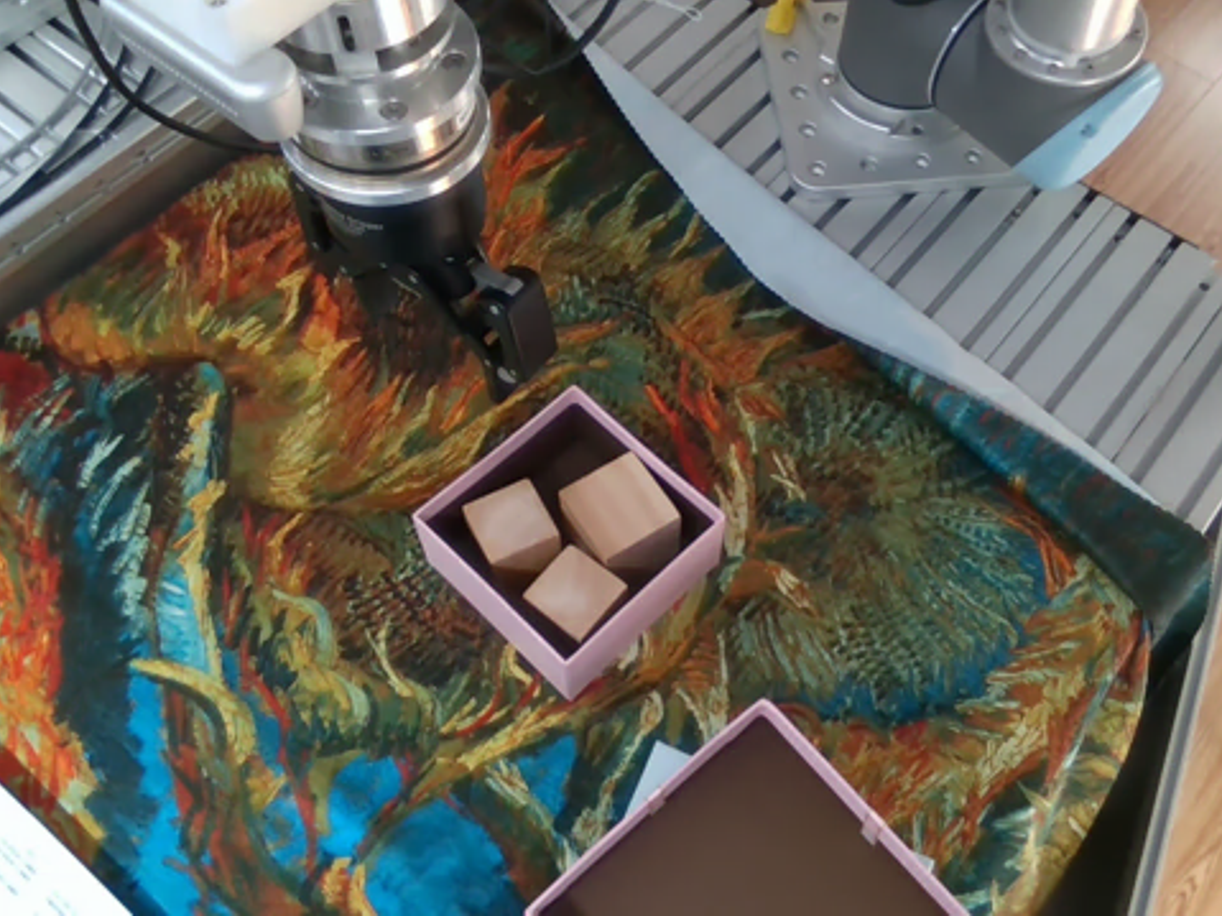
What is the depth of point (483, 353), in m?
0.582
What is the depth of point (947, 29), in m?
0.896
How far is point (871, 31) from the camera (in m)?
0.943
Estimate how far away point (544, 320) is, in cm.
56.4
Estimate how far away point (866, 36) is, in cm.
95.0
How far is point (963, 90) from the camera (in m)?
0.901
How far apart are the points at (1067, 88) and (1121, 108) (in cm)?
4.5
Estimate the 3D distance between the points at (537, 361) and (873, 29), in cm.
51.9
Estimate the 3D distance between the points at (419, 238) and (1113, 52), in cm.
54.3
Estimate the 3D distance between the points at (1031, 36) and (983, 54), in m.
0.060
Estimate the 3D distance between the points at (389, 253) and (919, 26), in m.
0.557
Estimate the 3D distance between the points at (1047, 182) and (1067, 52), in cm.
10.8
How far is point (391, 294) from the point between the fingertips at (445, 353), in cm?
4.6
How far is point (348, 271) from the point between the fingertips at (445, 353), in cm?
6.7
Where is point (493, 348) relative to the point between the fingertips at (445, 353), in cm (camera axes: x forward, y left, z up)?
-6.4, -3.6, -0.3
